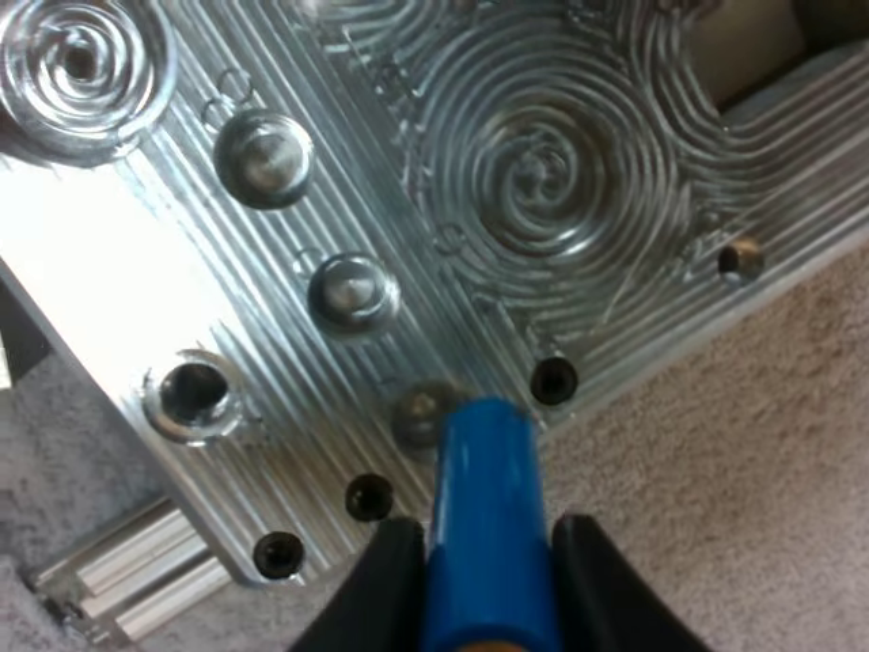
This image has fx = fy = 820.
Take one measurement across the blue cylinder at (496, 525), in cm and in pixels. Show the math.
Physical size: about 1.4 cm
Endpoints: (432, 525), (545, 525)
Size in the image = 545 - 432 = 113 px
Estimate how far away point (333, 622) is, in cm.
8.1
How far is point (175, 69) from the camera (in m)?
0.15
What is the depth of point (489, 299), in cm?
16.8
